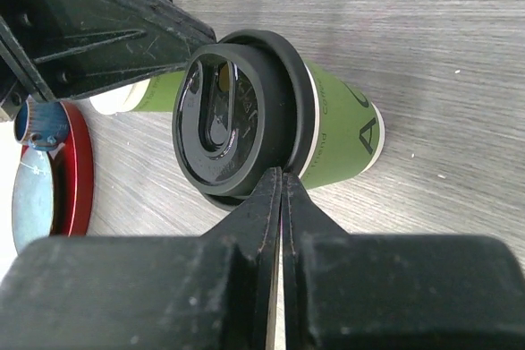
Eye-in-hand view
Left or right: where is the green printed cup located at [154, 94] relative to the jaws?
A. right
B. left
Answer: B.
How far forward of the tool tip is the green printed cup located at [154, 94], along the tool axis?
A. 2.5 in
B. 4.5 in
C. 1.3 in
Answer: B.
